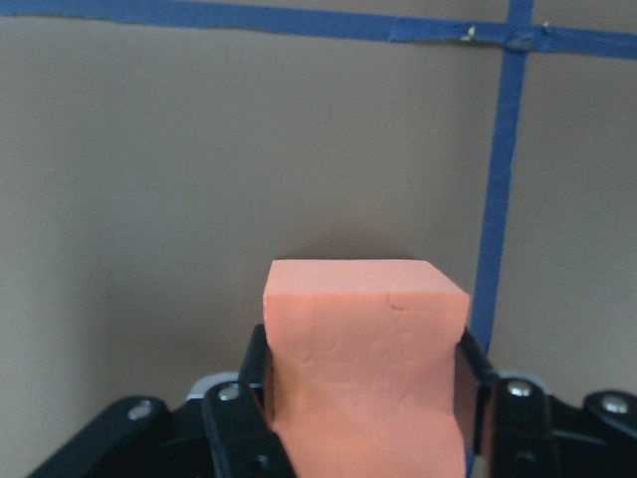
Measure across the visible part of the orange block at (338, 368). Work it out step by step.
Physical size ≈ 5.2 cm
Opposite edges: (274, 368), (453, 368)
Size in pixels = 453 - 274 = 179 px
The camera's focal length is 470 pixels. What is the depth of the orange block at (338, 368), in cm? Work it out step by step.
Depth = focal length · physical size / size in pixels = 470 · 5.2 / 179 = 13.7 cm
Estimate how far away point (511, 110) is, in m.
0.187
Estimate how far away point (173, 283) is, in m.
0.188
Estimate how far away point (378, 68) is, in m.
0.182
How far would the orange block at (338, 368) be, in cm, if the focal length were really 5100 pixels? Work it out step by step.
Depth = focal length · physical size / size in pixels = 5100 · 5.2 / 179 = 148.2 cm
